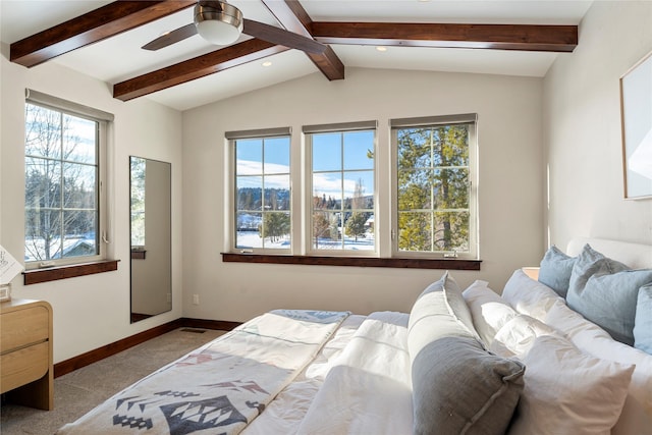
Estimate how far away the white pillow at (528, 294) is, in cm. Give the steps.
Opposite edges: (508, 278), (549, 311)
Physical size ≈ 24.5 cm
Apparent size = √((549 - 508)² + (311 - 278)²) = 53 px
Focal length ≈ 370 px
Distance from the camera = focal length × physical size / apparent size = 370 × 24.5 / 53 = 171.0 cm
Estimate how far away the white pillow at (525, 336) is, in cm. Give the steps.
Opposite edges: (492, 352), (543, 323)
Physical size ≈ 20.3 cm
Apparent size = √((543 - 492)² + (352 - 323)²) = 59 px
Distance from the camera = focal length × physical size / apparent size = 370 × 20.3 / 59 = 127.3 cm
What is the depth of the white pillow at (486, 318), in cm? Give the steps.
Opposite edges: (463, 291), (500, 328)
Physical size ≈ 23.7 cm
Apparent size = √((500 - 463)² + (328 - 291)²) = 52 px
Distance from the camera = focal length × physical size / apparent size = 370 × 23.7 / 52 = 168.6 cm
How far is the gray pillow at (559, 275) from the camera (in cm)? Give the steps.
Opposite edges: (552, 245), (564, 298)
Physical size ≈ 27.7 cm
Apparent size = √((564 - 552)² + (298 - 245)²) = 54 px
Distance from the camera = focal length × physical size / apparent size = 370 × 27.7 / 54 = 189.8 cm
